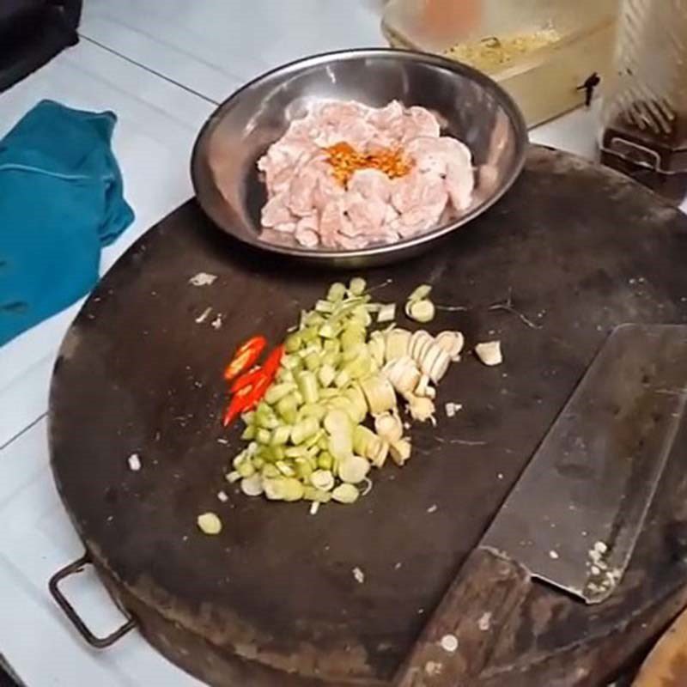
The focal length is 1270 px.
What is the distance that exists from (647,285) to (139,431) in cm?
33

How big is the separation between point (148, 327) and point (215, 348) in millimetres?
54

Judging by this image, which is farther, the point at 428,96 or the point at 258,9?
the point at 258,9

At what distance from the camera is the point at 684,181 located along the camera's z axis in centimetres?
93

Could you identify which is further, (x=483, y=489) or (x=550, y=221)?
(x=550, y=221)

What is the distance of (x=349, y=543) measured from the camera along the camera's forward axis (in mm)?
693

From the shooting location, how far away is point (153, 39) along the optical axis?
1.22 metres

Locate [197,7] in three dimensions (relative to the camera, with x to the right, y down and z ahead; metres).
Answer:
(-0.14, -0.33, 1.25)

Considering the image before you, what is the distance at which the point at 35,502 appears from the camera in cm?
81

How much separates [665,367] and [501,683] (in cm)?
22

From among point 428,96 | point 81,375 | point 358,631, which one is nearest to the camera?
point 358,631

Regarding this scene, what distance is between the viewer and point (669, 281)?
0.81 meters

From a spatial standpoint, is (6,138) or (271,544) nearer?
(271,544)

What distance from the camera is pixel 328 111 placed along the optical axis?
949 mm

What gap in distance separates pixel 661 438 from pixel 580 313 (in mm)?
126

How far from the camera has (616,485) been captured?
682 millimetres

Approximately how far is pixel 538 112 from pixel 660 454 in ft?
1.38

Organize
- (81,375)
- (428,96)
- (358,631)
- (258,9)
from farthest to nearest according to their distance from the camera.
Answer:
(258,9) → (428,96) → (81,375) → (358,631)

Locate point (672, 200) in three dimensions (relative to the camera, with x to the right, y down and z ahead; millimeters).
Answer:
(244, -106, 938)

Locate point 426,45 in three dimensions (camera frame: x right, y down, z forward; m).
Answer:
(0.07, -0.25, 1.06)

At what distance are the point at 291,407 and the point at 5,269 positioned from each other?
308mm

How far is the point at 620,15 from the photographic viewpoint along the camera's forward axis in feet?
3.00

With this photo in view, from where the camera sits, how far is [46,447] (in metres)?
0.85
